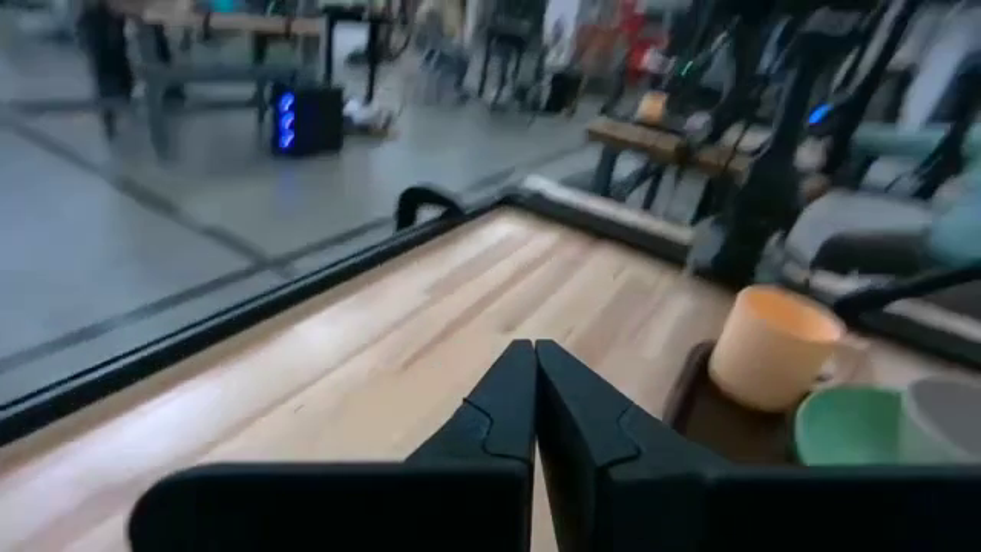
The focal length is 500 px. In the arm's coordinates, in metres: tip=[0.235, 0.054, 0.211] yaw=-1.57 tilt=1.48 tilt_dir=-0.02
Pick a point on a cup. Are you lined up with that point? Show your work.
Cup: pixel (774, 345)
Where the gripper would land if lowered vertically: below the picture
Offset right in the picture ≈ 0.252 m
Offset up in the picture ≈ 0.264 m
Picture right, in the arm's axes = (cos(yaw), sin(yaw)) = (cos(-1.57), sin(-1.57)) = (0.001, -1.000)
Picture up, in the arm's axes = (-sin(yaw), cos(yaw)) = (1.000, 0.001)
Move = offset right × picture right + offset up × picture up = 0.252 × (0.001, -1.000) + 0.264 × (1.000, 0.001) = (0.264, -0.252) m
Target = tip + move = (0.235, 0.054) + (0.264, -0.252) = (0.499, -0.198) m
Length of the move = √(0.264² + (-0.252)²) = 0.365 m
Lined up (within 0.02 m)? 0.365 ≥ 0.02, so no
